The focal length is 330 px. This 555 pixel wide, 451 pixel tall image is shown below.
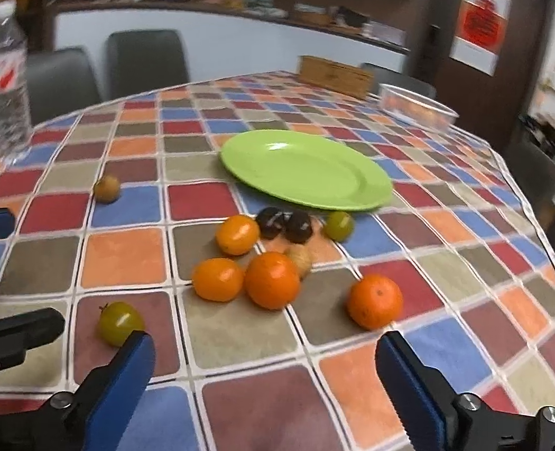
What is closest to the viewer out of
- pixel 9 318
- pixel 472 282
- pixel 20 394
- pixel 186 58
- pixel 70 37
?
pixel 9 318

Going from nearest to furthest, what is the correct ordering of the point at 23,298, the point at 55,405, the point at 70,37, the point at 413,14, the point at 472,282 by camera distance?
the point at 55,405 → the point at 23,298 → the point at 472,282 → the point at 70,37 → the point at 413,14

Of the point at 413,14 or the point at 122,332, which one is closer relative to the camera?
the point at 122,332

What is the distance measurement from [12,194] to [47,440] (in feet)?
1.12

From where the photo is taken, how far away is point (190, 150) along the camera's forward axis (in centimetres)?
42.4

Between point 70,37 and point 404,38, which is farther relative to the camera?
point 404,38

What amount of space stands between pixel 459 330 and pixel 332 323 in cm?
11.9

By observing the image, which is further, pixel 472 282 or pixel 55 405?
pixel 472 282

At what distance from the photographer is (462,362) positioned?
21.0 cm

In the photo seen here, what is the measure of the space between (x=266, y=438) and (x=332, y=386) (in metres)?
0.06

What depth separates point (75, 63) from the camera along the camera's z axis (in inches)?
30.00

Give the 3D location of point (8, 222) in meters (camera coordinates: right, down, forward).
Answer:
(-0.147, -0.004, 0.134)

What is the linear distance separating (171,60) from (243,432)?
1350 millimetres

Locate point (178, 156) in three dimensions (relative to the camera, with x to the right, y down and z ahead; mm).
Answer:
(-128, -91, 404)

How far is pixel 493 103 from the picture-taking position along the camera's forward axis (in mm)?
1932

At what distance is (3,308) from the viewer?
16.8cm

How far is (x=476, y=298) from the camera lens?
0.906 feet

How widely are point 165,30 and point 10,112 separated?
3.460ft

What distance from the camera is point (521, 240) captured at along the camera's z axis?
413 mm

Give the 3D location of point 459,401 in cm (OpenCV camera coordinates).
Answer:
(5.1, 4.7, 7.0)

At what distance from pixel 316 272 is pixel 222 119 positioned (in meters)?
0.39

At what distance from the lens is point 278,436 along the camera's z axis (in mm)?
150

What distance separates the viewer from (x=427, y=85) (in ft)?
4.12
